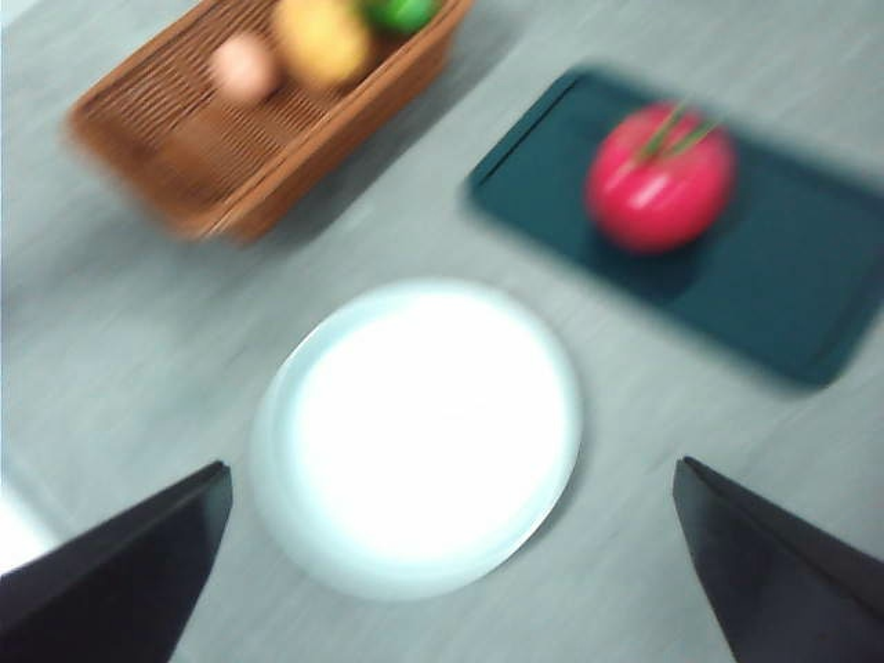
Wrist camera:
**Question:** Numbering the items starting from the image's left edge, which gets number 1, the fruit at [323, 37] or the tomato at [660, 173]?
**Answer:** The fruit.

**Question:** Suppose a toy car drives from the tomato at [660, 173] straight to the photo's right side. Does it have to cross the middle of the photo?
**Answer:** No.

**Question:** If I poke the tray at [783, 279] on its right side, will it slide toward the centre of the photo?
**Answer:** Yes.

